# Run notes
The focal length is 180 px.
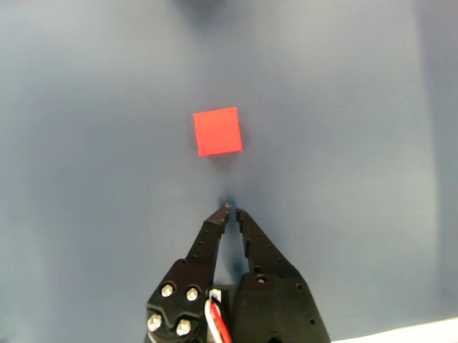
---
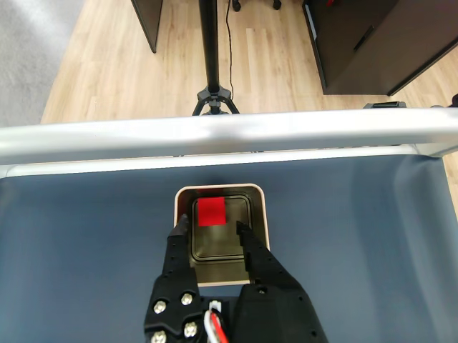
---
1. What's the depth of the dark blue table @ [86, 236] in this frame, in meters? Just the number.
0.230
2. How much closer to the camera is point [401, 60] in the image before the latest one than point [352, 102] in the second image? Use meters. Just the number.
0.813
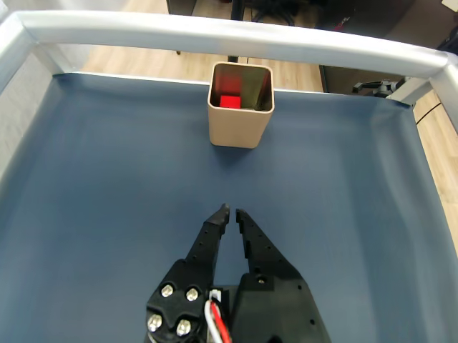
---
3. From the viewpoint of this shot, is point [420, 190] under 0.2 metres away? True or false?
false
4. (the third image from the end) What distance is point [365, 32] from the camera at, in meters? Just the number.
0.141
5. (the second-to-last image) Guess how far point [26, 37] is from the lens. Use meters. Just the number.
0.839
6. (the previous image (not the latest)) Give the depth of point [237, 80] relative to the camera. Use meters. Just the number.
0.979
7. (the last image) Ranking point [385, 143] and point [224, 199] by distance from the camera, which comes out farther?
point [385, 143]
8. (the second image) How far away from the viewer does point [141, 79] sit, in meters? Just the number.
0.936
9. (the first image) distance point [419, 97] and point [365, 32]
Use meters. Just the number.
0.069
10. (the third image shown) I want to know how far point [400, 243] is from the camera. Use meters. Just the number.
0.232
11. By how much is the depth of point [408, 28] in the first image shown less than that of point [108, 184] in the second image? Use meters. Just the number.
0.107
